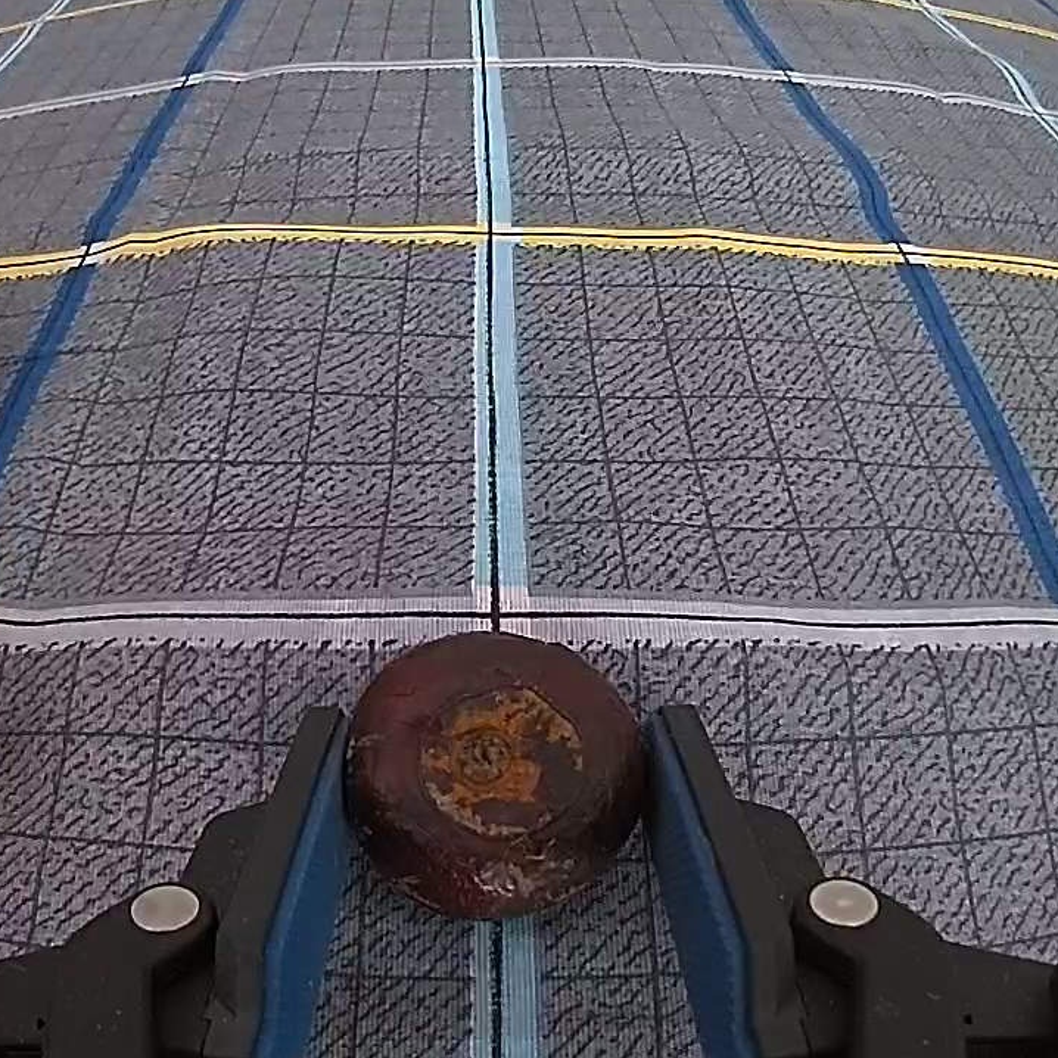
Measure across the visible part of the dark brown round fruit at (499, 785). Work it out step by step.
True span ~ 3.7 cm
Opposite edges: (471, 632), (523, 915)
Span in pixels = sqrt((523 - 471)**2 + (915 - 632)**2) = 288 px
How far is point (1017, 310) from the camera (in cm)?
19.4
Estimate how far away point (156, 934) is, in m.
0.07
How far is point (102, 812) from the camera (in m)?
0.12
